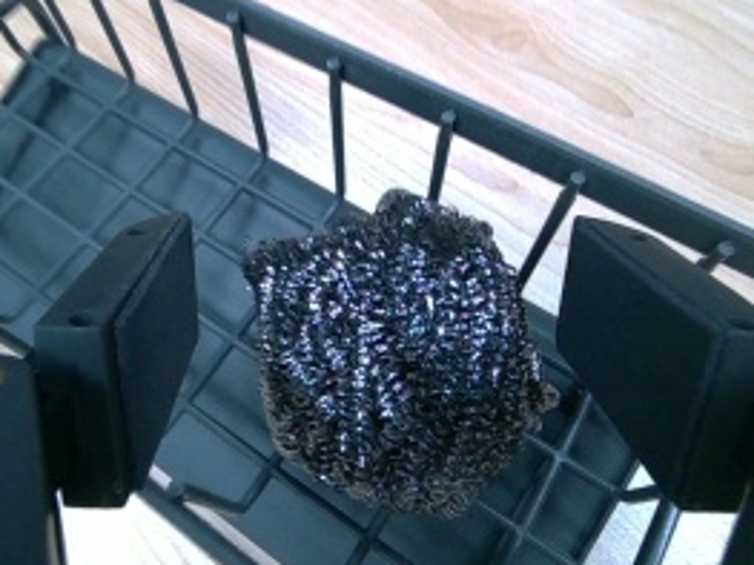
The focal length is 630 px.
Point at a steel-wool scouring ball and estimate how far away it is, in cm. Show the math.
Location: (408, 397)
Edges: (348, 222), (448, 515)
Span in the image = √((448 − 348)² + (515 − 222)²) = 310 px
Physical span ≈ 5.9 cm
Depth = focal length × physical span ÷ span in the image = 630 × 5.9 ÷ 310 = 12.0 cm
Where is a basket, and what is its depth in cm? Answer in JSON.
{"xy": [64, 139], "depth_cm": 21.8}
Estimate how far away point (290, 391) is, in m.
0.119
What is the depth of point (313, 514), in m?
0.166
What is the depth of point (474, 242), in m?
0.118
